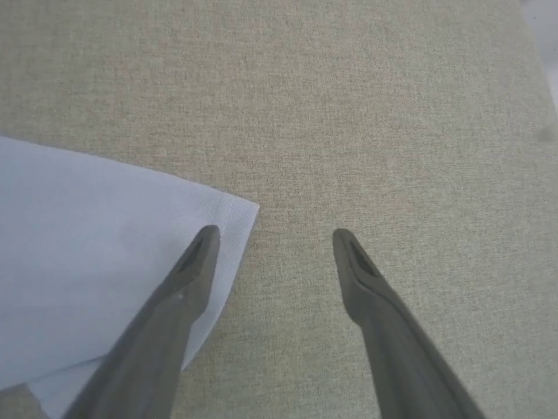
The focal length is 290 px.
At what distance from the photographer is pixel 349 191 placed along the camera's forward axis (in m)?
0.16

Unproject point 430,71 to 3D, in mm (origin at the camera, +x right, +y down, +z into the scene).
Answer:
(100, -91, 189)

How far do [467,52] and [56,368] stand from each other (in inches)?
12.01

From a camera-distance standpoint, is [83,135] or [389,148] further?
[389,148]

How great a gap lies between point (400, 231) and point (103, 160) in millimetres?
161

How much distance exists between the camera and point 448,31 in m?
0.20

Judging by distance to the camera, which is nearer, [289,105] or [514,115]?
[289,105]

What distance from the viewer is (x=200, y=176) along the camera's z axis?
145 millimetres

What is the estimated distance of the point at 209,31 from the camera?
157 mm

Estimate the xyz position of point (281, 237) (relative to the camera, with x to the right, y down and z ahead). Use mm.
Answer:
(1, 14, 150)

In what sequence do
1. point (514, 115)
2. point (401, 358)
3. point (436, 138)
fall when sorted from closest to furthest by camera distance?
point (401, 358)
point (436, 138)
point (514, 115)

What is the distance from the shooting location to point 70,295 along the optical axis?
0.409ft

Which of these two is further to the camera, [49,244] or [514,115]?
[514,115]

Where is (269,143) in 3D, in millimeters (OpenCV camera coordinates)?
(-5, -36, 156)

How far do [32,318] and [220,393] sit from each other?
9.2cm

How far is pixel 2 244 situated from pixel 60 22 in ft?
0.38

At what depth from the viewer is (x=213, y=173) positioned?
0.15 metres

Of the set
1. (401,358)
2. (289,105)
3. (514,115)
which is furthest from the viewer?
(514,115)

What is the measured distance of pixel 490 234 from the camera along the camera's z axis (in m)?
0.18

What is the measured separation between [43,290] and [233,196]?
0.10 m

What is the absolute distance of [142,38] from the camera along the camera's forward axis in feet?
0.48

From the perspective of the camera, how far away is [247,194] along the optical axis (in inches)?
5.89

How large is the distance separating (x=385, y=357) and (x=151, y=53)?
0.17 m
